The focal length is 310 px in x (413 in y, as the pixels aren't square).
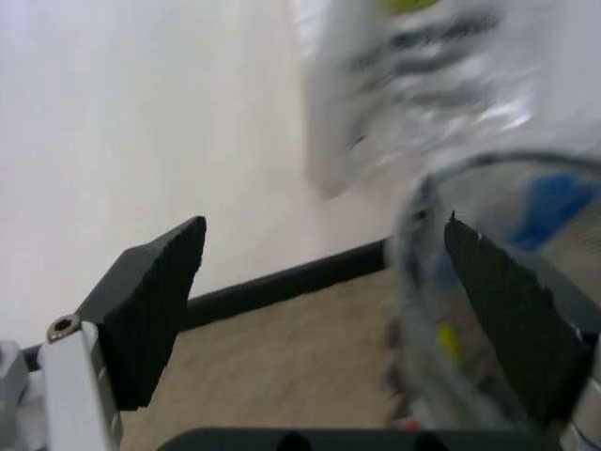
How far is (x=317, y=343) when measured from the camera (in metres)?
0.493

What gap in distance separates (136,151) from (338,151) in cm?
25.8

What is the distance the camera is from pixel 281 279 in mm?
531

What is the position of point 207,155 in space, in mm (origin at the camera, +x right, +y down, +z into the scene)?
(-124, -73, 411)

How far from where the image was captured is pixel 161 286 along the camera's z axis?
0.092m

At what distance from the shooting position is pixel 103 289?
8.1 cm

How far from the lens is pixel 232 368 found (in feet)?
1.582

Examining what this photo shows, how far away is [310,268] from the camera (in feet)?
1.752

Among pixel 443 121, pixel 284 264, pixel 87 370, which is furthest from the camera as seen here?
pixel 284 264

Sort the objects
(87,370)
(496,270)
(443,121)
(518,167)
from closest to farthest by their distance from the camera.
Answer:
1. (87,370)
2. (496,270)
3. (518,167)
4. (443,121)

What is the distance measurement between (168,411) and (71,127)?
31.8 centimetres

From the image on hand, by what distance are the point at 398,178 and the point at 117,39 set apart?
0.405m

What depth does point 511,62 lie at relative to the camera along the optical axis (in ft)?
1.247

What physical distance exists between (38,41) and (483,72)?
51.5 cm

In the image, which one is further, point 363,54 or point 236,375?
point 236,375

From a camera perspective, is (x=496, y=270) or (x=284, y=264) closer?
(x=496, y=270)

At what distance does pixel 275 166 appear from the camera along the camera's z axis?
0.439 m

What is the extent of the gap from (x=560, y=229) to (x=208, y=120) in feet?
1.264

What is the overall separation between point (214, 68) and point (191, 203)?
0.149 metres

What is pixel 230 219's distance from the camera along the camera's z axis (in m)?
0.464

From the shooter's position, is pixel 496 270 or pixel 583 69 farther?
pixel 583 69

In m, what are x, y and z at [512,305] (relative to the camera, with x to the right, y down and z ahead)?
(0.062, 0.017, 0.088)

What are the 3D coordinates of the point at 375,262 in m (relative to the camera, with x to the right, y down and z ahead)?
(0.138, 0.048, 0.554)
